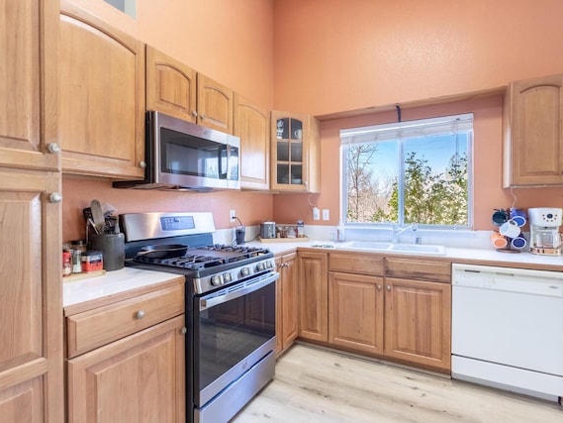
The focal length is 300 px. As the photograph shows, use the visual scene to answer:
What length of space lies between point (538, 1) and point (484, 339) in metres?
2.56

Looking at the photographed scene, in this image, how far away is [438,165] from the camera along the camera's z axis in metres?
2.78

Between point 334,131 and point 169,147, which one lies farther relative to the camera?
point 334,131

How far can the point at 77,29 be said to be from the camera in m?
1.41

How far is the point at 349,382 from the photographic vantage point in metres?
2.15

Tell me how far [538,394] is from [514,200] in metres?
1.39

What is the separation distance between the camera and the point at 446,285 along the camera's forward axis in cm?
211

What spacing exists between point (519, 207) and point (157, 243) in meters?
2.79

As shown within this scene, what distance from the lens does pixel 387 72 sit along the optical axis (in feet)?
9.08

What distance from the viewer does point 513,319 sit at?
1.92 metres

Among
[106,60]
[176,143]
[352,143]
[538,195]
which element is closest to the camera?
[106,60]

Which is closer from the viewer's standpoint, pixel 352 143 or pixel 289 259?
pixel 289 259

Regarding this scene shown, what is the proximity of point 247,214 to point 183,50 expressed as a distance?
59.9 inches

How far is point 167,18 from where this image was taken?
7.30 feet

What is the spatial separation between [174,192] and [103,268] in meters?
0.81

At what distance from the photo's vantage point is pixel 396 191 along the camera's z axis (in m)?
2.96

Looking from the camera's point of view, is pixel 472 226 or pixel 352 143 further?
pixel 352 143

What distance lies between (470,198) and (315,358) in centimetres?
192

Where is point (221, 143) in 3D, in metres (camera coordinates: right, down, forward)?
(-0.42, -0.48, 2.14)

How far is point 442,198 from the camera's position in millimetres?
2761

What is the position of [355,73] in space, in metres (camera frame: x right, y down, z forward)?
(0.73, -1.34, 2.92)

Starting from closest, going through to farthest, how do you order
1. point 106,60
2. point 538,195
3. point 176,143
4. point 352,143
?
point 106,60 < point 176,143 < point 538,195 < point 352,143

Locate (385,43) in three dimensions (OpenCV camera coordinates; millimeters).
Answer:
(972, -1570, 2785)
